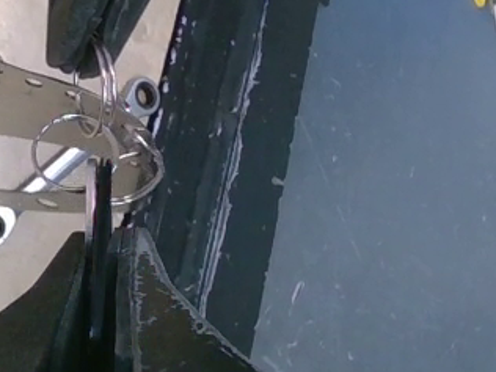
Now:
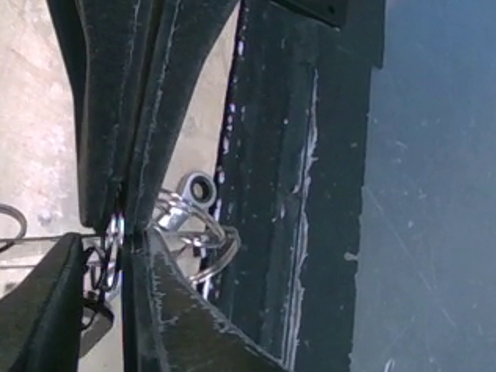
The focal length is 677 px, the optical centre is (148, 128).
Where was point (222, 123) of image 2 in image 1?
[172, 33]
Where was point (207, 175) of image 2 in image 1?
[153, 82]
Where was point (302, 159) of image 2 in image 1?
[243, 81]
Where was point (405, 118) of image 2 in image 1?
[342, 58]
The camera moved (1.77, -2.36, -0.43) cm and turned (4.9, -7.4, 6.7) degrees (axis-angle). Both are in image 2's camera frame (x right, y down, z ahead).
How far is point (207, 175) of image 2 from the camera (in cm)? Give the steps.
Same point in image 1: (153, 82)
Lens distortion: small
Corrected for the turn = (153, 82) rotated by (-4.9, 7.4, -6.7) degrees = (239, 134)
Parallax in y = 134 − 175 = -41 px
Pixels from centre = 134 − 128 = 6 px
Depth = (focal length × move down − pixels from centre × move ahead) ÷ parallax = (677 × (-2.36) − 6 × (-0.43)) ÷ (-41) = (-1597.72 − (-2.58)) ÷ (-41) = -1595.14 ÷ (-41) = 38.9 cm
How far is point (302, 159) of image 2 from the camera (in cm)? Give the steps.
Same point in image 1: (243, 81)
Lens distortion: small
Corrected for the turn = (243, 81) rotated by (-4.9, 7.4, -6.7) degrees = (331, 122)
Parallax in y = 122 − 159 = -37 px
Pixels from centre = 122 − 128 = -6 px
Depth = (focal length × move down − pixels from centre × move ahead) ÷ parallax = (677 × (-2.36) − (-6) × (-0.43)) ÷ (-37) = (-1597.72 − 2.58) ÷ (-37) = -1600.3 ÷ (-37) = 43.3 cm
